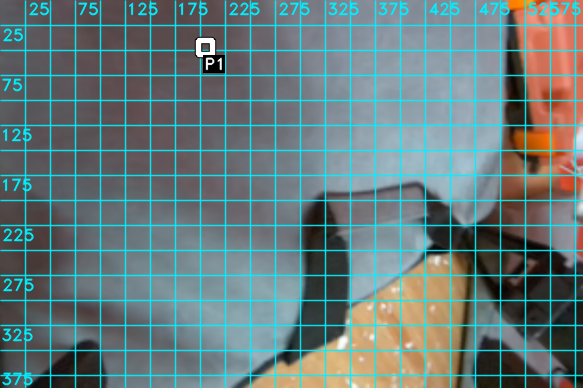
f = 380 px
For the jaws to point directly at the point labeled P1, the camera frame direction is up.
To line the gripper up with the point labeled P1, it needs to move 0.03 m left.
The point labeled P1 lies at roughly 0.14 m from the camera.
